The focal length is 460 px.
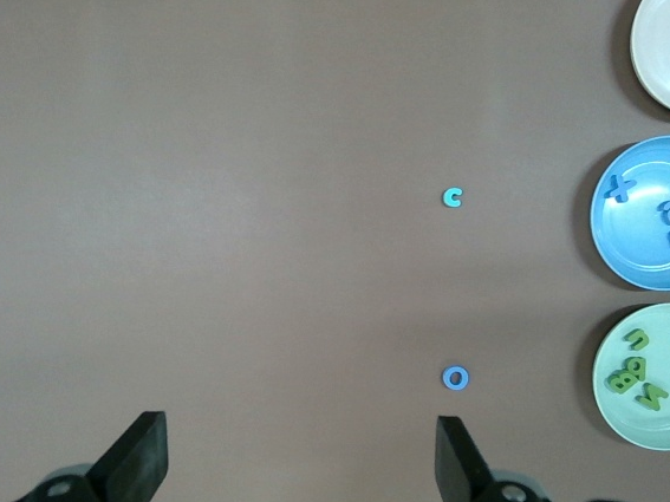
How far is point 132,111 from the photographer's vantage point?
0.602 metres

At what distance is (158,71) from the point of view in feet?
1.972

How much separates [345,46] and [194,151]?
24.1 centimetres

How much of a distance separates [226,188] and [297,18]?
239 mm

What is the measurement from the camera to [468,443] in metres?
0.129

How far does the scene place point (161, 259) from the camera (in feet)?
2.001

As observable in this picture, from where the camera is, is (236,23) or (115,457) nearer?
(115,457)

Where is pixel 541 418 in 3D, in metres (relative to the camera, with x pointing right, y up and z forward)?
(0.285, -0.232, 0.623)

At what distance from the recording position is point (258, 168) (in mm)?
607

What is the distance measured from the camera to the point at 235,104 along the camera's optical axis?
60.4 centimetres

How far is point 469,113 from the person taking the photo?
1.993ft

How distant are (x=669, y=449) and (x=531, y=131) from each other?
461mm

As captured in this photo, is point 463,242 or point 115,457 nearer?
point 115,457

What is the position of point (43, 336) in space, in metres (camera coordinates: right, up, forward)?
(-0.398, -0.116, 0.612)

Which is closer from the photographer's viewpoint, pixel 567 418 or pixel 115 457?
pixel 115 457

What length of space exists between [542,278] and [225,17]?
54.4 cm

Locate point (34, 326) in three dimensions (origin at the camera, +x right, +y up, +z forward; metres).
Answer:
(-0.408, -0.103, 0.612)

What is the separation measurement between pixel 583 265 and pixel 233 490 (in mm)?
571

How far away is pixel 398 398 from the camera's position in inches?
24.44

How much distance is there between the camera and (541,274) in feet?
2.023

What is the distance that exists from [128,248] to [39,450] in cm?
31.0
